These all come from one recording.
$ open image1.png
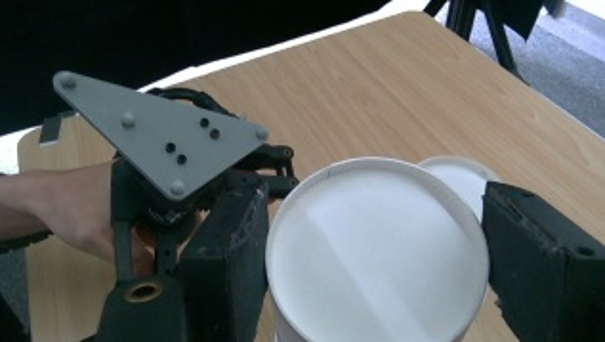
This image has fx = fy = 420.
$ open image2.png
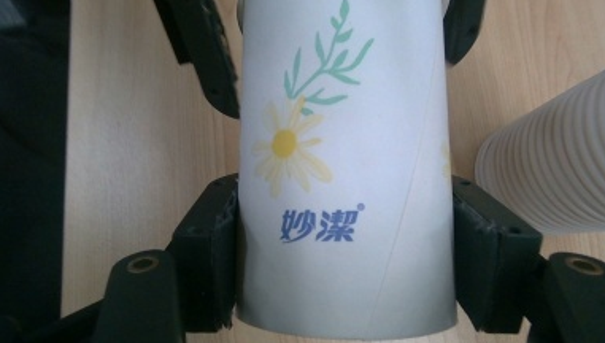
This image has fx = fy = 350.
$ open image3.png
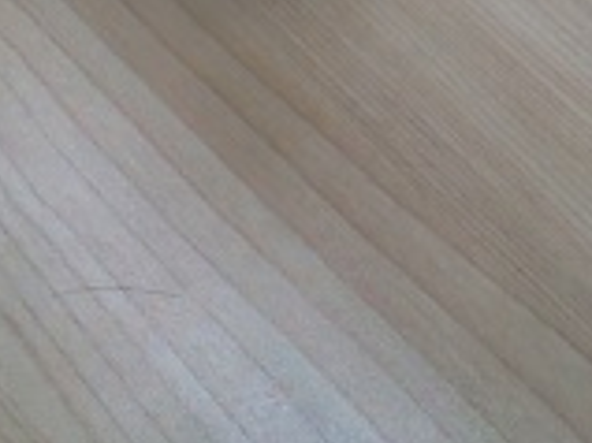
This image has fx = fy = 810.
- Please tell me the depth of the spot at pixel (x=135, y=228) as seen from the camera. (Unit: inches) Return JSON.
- {"value_in": 6.2}
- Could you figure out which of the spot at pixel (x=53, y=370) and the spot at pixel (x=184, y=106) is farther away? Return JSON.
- {"value": "spot at pixel (x=184, y=106)"}
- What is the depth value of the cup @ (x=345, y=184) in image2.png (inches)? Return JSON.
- {"value_in": 2.8}
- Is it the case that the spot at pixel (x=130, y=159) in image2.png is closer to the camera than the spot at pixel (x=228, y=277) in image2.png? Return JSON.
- {"value": false}
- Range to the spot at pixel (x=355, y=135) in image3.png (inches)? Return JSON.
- {"value_in": 7.0}
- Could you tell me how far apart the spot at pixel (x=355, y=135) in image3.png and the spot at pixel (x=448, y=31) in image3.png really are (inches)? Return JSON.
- {"value_in": 1.7}
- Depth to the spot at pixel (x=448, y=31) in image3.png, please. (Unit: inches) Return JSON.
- {"value_in": 7.8}
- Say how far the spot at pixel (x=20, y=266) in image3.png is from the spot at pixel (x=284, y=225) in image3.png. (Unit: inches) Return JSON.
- {"value_in": 2.1}
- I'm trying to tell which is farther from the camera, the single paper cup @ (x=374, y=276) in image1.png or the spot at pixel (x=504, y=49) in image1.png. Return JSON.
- {"value": "spot at pixel (x=504, y=49) in image1.png"}
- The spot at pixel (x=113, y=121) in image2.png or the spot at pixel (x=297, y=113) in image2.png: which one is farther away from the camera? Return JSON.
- {"value": "spot at pixel (x=113, y=121) in image2.png"}
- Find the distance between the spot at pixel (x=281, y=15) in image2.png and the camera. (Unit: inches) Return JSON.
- {"value_in": 3.0}
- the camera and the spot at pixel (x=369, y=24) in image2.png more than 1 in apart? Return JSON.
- {"value": true}
